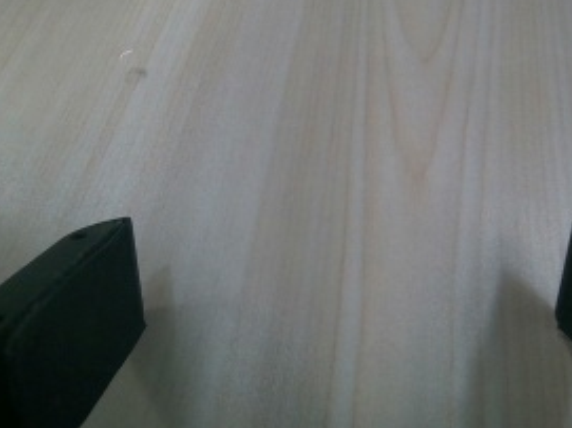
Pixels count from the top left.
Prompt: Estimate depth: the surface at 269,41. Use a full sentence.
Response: From the viewpoint of this photo, the surface at 269,41 is 13.6 centimeters away.

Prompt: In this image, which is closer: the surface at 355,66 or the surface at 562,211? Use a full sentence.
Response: Measured from the camera, the closer of the surface at 355,66 and the surface at 562,211 is the surface at 562,211.

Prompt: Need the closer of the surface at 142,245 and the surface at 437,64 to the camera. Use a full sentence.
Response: Of the surface at 437,64 and the surface at 142,245, the one nearer the lens is the surface at 142,245.

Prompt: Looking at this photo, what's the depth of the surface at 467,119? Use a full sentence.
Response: Measured from the camera, the surface at 467,119 is 12.1 centimeters away.

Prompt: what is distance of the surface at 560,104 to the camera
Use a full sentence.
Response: The surface at 560,104 sits 12.3 centimeters from the camera.

